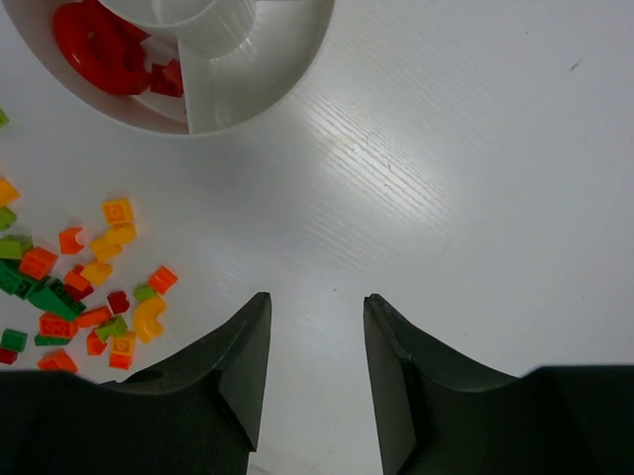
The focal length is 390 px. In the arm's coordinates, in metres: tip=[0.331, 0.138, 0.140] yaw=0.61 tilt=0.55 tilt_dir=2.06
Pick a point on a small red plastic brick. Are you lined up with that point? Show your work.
Small red plastic brick: at (7, 356)
Spot straight below the gripper: (303, 207)
Error right in the image: about -0.241 m
Error up in the image: about -0.116 m
Image right, in the arm's axes = (cos(yaw), sin(yaw)) = (cos(0.61), sin(0.61)) = (0.820, 0.573)
Image up, in the arm's axes = (-sin(yaw), cos(yaw)) = (-0.573, 0.820)
Move = error right * image right + error up * image up = -0.241 * (0.820, 0.573) + (-0.116) * (-0.573, 0.820) = (-0.131, -0.233) m
New position = tip + move = (0.331, 0.138) + (-0.131, -0.233) = (0.200, -0.095) m
Distance to move = sqrt((-0.131)^2 + (-0.233)^2) = 0.267 m
Lined up (within 0.02 m)? 0.267 >= 0.02, so no
